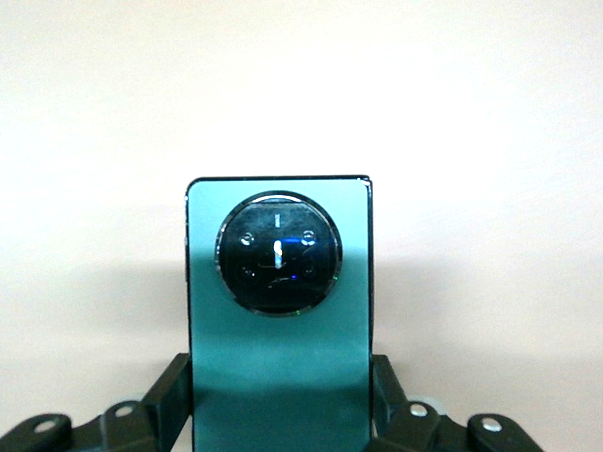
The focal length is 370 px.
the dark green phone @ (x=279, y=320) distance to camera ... 5.2 inches
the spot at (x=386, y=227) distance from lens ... 7.3 inches
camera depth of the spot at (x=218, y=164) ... 7.3 inches
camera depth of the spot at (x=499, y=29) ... 7.1 inches
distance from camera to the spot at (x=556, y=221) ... 7.1 inches
